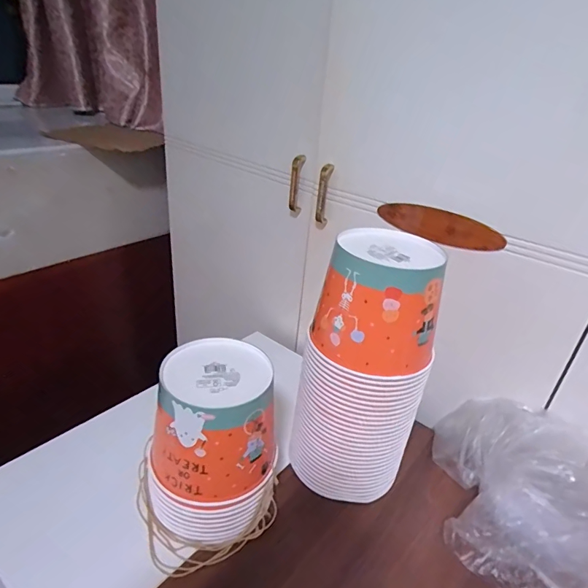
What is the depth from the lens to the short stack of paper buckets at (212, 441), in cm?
51.8
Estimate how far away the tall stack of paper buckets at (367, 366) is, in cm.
56.2
